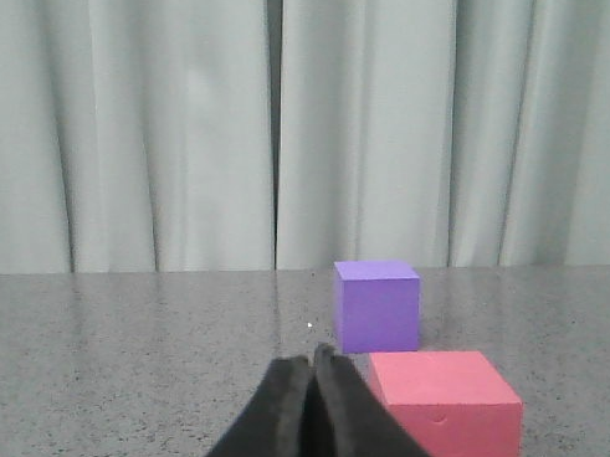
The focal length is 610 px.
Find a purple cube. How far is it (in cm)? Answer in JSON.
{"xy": [375, 289], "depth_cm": 47.2}
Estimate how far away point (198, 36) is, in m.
0.67
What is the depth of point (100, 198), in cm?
71.7
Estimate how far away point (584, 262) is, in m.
0.76
